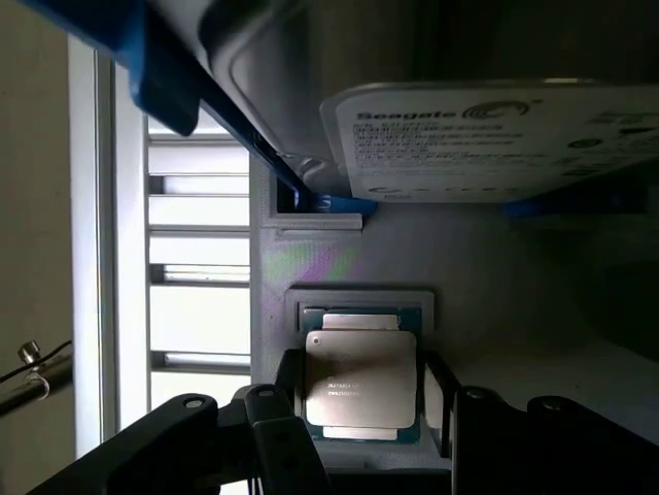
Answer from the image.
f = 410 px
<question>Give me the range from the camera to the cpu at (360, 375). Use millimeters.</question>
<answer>146 millimeters</answer>
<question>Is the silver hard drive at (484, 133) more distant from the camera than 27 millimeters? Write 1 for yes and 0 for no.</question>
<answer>1</answer>
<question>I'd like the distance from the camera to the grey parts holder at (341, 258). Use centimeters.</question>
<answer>16.8 centimeters</answer>
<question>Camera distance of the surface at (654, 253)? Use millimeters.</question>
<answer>157 millimeters</answer>
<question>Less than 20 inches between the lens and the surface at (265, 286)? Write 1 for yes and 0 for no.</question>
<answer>1</answer>
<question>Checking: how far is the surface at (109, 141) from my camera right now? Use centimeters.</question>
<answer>18.3 centimeters</answer>
